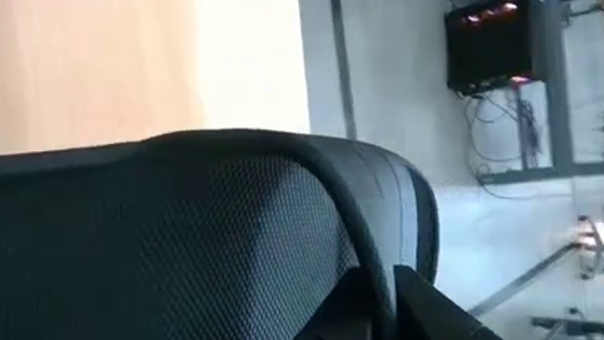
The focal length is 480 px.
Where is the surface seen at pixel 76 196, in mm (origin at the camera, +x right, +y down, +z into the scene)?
(-50, 6, 111)

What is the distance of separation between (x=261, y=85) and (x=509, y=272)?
3.266 m

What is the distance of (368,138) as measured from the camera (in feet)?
7.141

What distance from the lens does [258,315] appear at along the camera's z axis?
11.4 centimetres

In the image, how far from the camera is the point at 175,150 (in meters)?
0.117

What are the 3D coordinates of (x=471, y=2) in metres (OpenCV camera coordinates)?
(1.015, -0.999, 2.869)

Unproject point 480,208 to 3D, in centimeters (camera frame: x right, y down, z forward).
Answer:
(111.8, 24.2, 292.2)

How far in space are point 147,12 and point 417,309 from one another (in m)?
0.241

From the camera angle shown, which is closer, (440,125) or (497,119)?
(440,125)

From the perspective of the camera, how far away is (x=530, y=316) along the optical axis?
10.701 ft

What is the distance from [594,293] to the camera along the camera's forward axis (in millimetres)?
4027

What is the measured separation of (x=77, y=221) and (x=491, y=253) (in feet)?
10.460

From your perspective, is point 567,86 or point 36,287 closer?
point 36,287

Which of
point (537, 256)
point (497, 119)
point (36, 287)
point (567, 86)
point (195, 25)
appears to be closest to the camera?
point (36, 287)

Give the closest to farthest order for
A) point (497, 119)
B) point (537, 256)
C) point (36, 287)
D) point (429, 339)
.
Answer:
point (429, 339) < point (36, 287) < point (497, 119) < point (537, 256)

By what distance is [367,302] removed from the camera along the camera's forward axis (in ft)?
0.274

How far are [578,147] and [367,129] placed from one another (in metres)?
1.479

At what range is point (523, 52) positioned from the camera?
2.529 m

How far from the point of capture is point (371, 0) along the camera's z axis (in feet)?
7.584

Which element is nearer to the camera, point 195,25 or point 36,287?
point 36,287

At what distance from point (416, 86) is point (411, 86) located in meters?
0.050

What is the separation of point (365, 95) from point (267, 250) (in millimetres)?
2129

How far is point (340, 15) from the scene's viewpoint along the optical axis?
2119 millimetres
